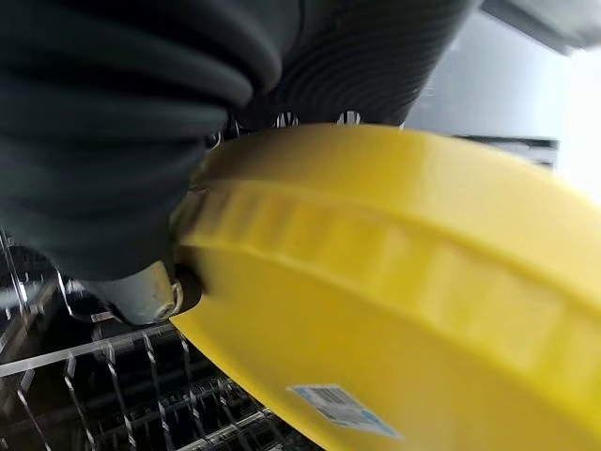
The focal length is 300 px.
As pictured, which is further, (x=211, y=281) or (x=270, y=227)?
(x=211, y=281)

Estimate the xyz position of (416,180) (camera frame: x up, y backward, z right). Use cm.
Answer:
(1.4, -6.5, 2.9)

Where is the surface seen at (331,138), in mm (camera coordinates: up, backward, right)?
(27, -78, 12)

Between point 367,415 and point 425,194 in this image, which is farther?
point 367,415

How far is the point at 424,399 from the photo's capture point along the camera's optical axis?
9.1 centimetres

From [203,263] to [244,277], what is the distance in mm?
15

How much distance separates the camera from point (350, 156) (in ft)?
0.24

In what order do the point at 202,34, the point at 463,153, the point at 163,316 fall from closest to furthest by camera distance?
1. the point at 202,34
2. the point at 463,153
3. the point at 163,316

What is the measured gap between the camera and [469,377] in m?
0.07

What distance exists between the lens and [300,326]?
0.09 meters

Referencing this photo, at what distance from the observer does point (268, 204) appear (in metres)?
0.07

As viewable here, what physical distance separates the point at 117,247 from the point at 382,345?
0.224 feet

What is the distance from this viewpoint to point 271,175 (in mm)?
75

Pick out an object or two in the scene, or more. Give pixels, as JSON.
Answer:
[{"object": "yellow plate", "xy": [393, 282]}]

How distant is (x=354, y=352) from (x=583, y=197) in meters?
0.07

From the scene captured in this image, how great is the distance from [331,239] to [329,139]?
0.03 metres

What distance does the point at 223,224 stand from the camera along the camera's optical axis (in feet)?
0.25

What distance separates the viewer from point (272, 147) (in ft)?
0.27
